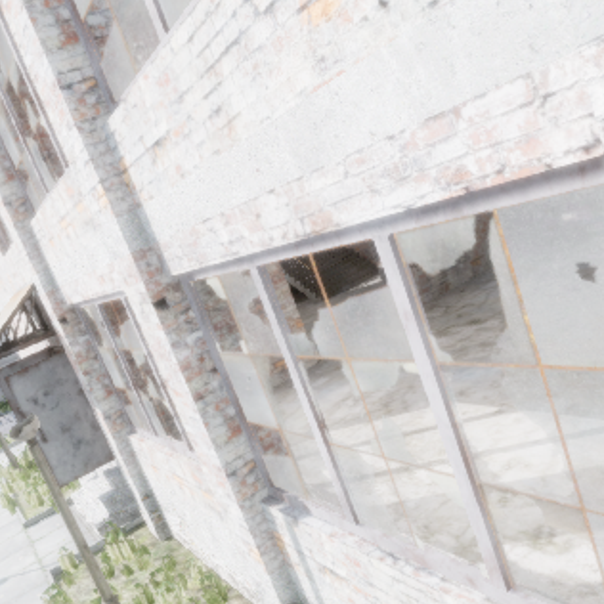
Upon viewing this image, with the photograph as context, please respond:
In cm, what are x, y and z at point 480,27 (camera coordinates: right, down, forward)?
(54, -84, 210)

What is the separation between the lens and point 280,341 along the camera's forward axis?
420 cm

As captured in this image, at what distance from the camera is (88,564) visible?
220 inches

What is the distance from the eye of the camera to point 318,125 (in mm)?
2868

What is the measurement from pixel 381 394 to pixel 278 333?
523cm

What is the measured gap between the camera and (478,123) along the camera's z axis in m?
2.23

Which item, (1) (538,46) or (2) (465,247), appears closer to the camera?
(1) (538,46)

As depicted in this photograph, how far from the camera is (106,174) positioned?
490 centimetres

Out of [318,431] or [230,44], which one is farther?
[318,431]

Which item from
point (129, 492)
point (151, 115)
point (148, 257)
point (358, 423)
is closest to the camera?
point (151, 115)

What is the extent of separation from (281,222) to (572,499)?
11.9 ft

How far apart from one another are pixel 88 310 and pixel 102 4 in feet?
16.7

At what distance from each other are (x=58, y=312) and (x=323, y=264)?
11534 mm

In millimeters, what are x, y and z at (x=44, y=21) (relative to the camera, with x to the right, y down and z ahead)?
(-2011, -2147, 4726)

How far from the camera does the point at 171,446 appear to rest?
303 inches

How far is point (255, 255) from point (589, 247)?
10.9 m

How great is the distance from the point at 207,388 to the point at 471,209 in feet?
10.8

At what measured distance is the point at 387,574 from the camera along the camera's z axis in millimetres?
4036

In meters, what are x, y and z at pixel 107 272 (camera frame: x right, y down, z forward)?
(-2.11, -0.31, 6.41)

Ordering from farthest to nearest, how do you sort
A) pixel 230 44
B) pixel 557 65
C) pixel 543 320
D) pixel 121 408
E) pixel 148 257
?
pixel 543 320, pixel 121 408, pixel 148 257, pixel 230 44, pixel 557 65

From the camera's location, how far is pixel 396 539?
405cm

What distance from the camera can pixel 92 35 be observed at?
4.92 metres

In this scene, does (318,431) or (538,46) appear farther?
(318,431)
